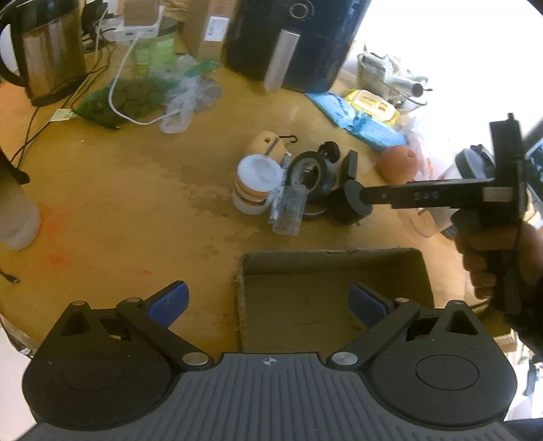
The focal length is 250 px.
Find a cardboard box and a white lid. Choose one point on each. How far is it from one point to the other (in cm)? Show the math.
Cardboard box: pixel (208, 17), depth ~ 36.1 cm
White lid: pixel (259, 172), depth ~ 28.9 cm
Gap in the image plane ~ 36.9 cm
Depth gap = 36.1 - 28.9 = 7.2 cm
Total distance = sqrt(gap in the image plane**2 + depth gap**2) = sqrt(36.9**2 + 7.2**2) = 37.6 cm
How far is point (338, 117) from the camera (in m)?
0.461
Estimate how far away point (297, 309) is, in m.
0.286
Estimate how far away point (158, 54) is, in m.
0.361
